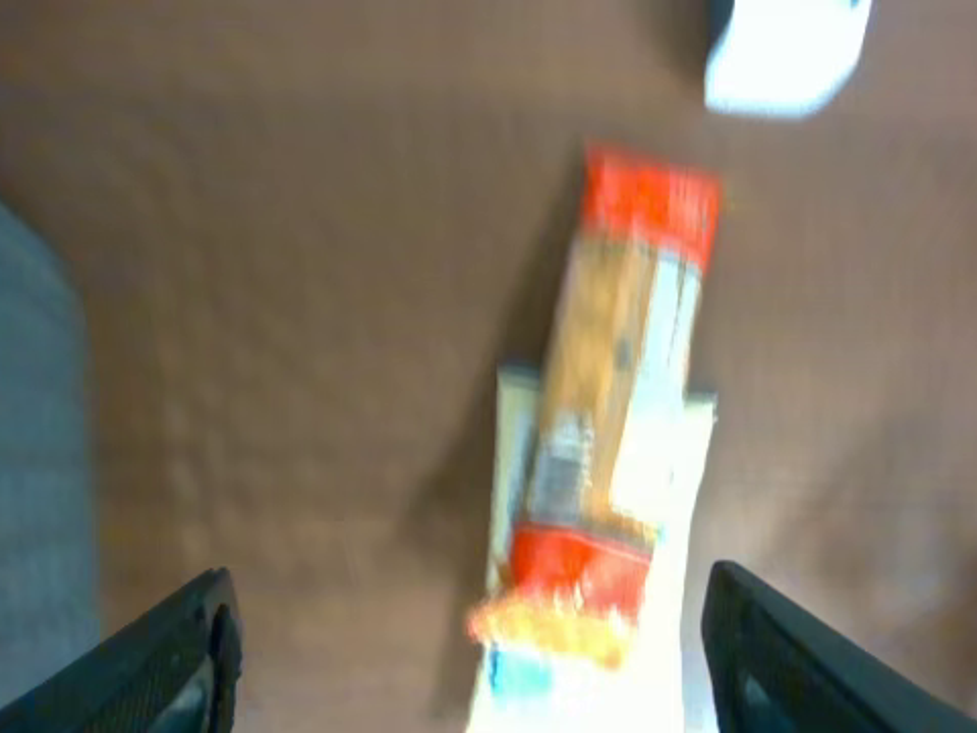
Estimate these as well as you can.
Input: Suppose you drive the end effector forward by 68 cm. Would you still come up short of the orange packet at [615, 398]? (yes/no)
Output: no
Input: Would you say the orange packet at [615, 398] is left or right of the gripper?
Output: right
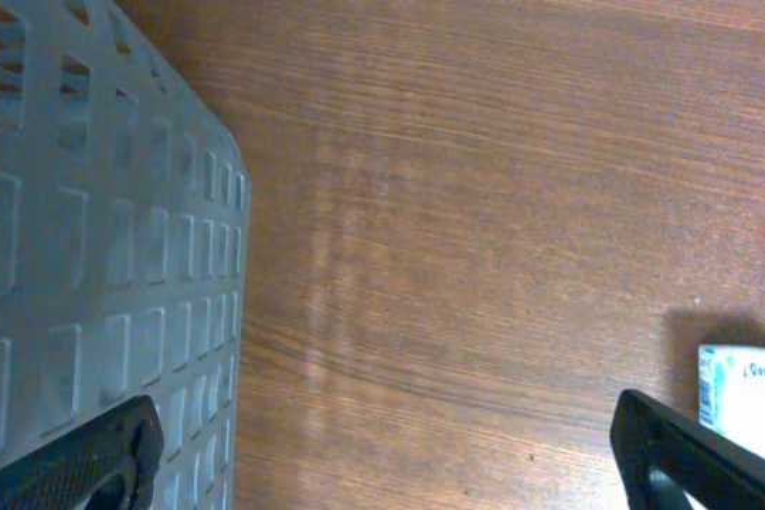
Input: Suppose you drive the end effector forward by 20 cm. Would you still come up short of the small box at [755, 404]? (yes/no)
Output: no
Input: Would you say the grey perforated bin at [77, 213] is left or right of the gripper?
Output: left
